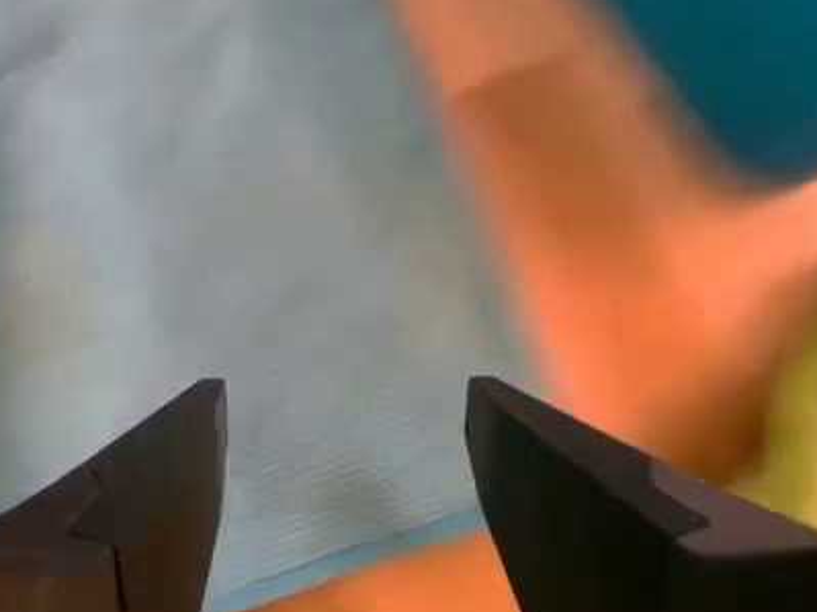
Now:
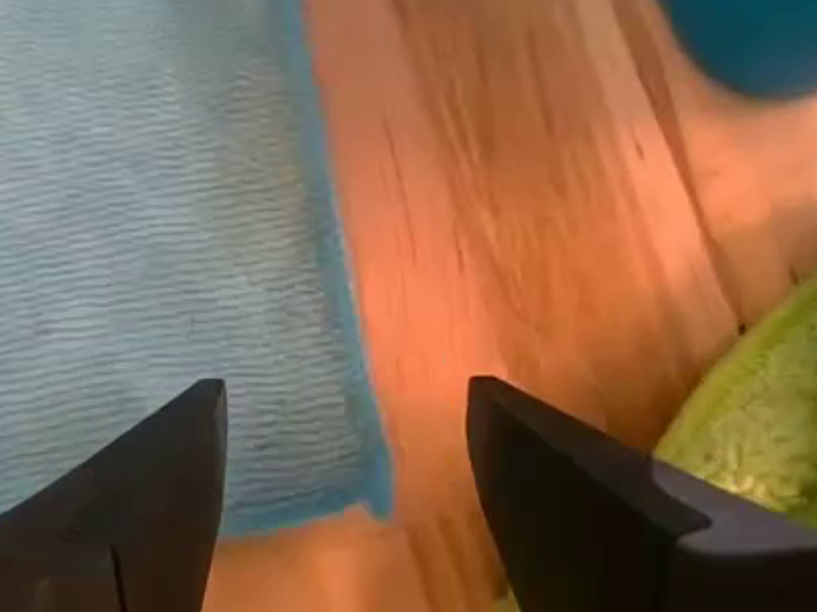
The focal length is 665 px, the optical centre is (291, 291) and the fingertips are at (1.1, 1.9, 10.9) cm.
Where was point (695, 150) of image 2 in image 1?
[711, 239]
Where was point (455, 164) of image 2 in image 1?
[548, 261]
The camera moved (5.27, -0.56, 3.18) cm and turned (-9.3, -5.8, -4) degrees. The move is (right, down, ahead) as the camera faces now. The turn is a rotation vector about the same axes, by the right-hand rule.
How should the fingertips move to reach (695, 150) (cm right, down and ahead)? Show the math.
Same point in image 1: (711, 239)
Lens distortion: small
With the camera's turn undone = (711, 239) rotated by (9.3, 5.8, 4) degrees = (831, 155)
Shift in x = 831 − 695 = 136 px
Pixels from centre = 831 − 291 = 540 px
Depth = (focal length × move right − pixels from centre × move ahead) ÷ shift = (665 × 5.27 − 540 × 3.18) ÷ 136 = (3504.55 − 1717.2) ÷ 136 = 1787.35 ÷ 136 = 13.1 cm
Right of the camera = (x − centre x) × depth ÷ focal length = (695 − 291) × 13.1 ÷ 665 = 8.0 cm
Down from the camera = (y − centre y) × depth ÷ focal length = (150 − 291) × 13.1 ÷ 665 = -2.8 cm
Offset = (right, down, depth) − fingertips = (8.0, -2.8, 13.1) − (1.1, 1.9, 10.9) = (6.9, -4.7, 2.2) cm
Is that point where the fingertips would close? no
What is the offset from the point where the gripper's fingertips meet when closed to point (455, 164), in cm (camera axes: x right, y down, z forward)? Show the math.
Same point in image 1: (548, 261)
Lens distortion: small
With the camera's turn undone = (548, 261) rotated by (9.3, 5.8, 4) degrees = (640, 169)
Shift in x = 640 − 455 = 185 px
Pixels from centre = 640 − 291 = 349 px
Depth = (focal length × move right − pixels from centre × move ahead) ÷ shift = (665 × 5.27 − 349 × 3.18) ÷ 185 = (3504.55 − 1109.82) ÷ 185 = 2394.73 ÷ 185 = 12.9 cm
Right of the camera = (x − centre x) × depth ÷ focal length = (455 − 291) × 12.9 ÷ 665 = 3.2 cm
Down from the camera = (y − centre y) × depth ÷ focal length = (164 − 291) × 12.9 ÷ 665 = -2.5 cm
Offset = (right, down, depth) − fingertips = (3.2, -2.5, 12.9) − (1.1, 1.9, 10.9) = (2.1, -4.4, 2.0) cm
Is that point where the fingertips would close? no
